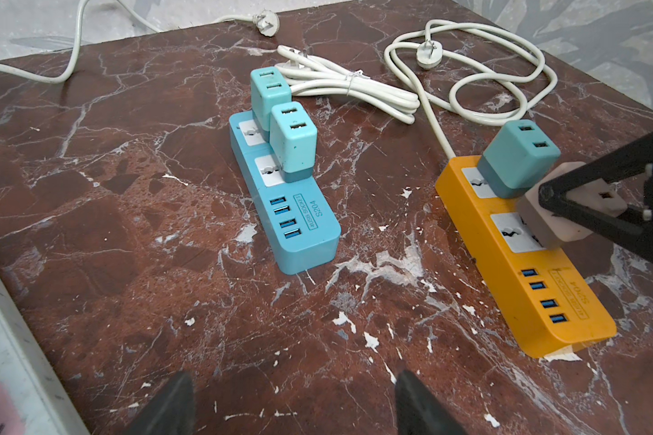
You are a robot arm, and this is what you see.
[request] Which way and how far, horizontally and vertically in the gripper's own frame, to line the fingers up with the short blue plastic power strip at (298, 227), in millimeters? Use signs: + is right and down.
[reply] [3, 24]
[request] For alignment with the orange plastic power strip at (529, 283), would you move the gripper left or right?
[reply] right
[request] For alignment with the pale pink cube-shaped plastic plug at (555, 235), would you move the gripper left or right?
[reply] right
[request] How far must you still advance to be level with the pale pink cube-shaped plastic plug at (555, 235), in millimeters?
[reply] 121
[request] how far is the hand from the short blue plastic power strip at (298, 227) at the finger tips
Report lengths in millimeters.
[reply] 141
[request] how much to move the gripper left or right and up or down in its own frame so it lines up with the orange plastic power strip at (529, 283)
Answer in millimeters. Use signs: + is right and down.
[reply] [164, 48]
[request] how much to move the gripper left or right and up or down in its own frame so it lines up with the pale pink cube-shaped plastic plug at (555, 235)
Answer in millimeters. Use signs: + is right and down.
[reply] [182, 20]
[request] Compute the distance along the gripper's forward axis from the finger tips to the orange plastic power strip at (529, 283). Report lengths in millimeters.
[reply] 107
